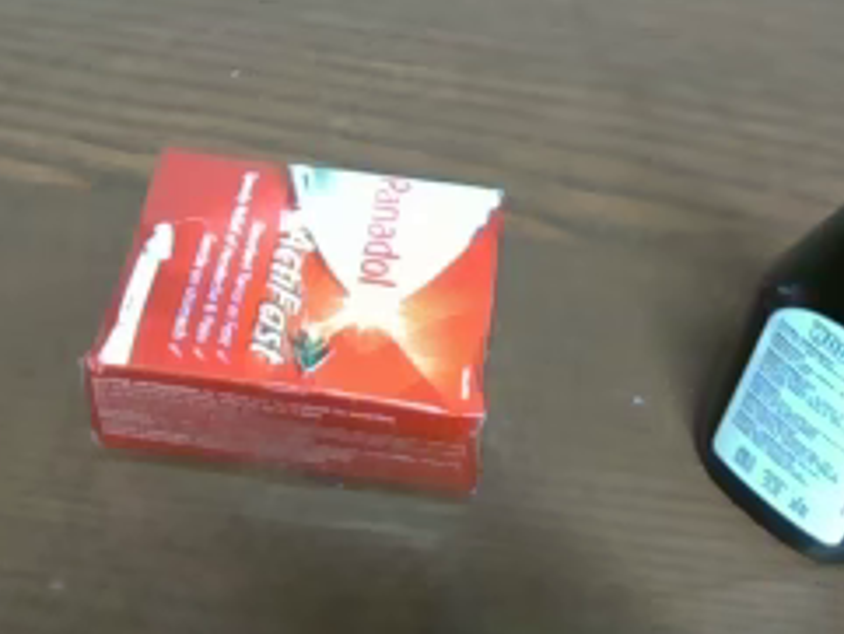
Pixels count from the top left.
Wider than 40 mm? I mean the red box. (yes/no)

Yes.

camera to the red box distance pls
(Unit: mm)

About 243 mm from the camera.

